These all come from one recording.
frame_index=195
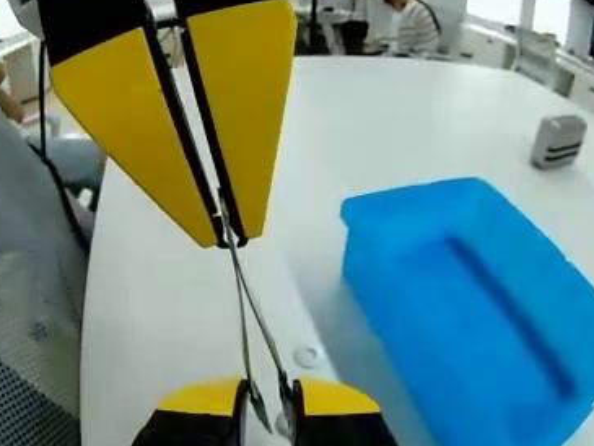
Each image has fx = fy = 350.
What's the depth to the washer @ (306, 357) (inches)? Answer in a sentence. The washer @ (306, 357) appears at a camera distance of 6.8 inches.
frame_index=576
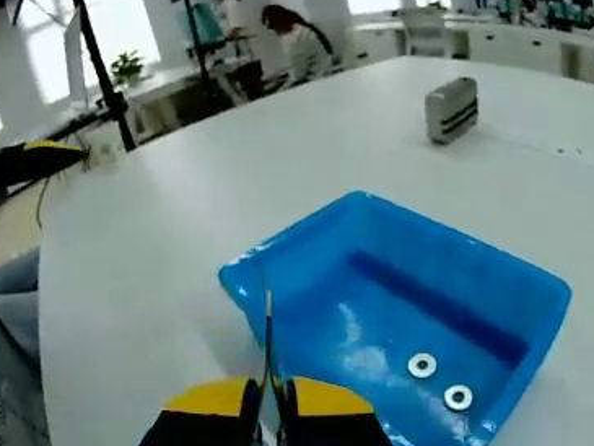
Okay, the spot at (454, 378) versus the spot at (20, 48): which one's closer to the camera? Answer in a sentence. Of the spot at (454, 378) and the spot at (20, 48), nearest the camera position is the spot at (454, 378).
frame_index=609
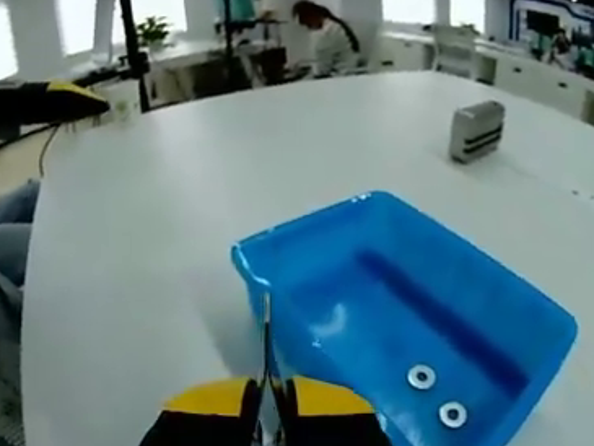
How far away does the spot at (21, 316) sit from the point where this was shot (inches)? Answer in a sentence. The camera depth at the spot at (21, 316) is 7.7 inches.
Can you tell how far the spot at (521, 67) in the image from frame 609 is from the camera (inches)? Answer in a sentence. The camera sees the spot at (521, 67) in the image from frame 609 at a depth of 76.9 inches.
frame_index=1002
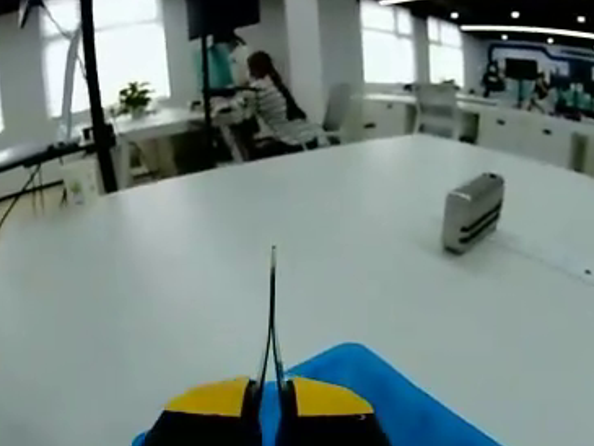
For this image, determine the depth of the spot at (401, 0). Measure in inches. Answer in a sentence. The range from the camera to the spot at (401, 0) is 176.1 inches.
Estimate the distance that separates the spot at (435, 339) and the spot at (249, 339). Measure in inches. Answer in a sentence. distance from the spot at (435, 339) to the spot at (249, 339) is roughly 5.5 inches
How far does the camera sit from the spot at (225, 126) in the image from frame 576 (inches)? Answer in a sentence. Seen from the camera, the spot at (225, 126) in the image from frame 576 lies at a depth of 26.1 inches.
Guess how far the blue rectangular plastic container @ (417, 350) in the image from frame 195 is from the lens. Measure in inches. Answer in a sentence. From the lens, the blue rectangular plastic container @ (417, 350) in the image from frame 195 is about 5.7 inches away.
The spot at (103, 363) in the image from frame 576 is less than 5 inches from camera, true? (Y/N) N
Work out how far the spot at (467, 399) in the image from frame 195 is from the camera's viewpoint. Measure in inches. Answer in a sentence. The estimated depth of the spot at (467, 399) in the image from frame 195 from the camera is 4.3 inches.
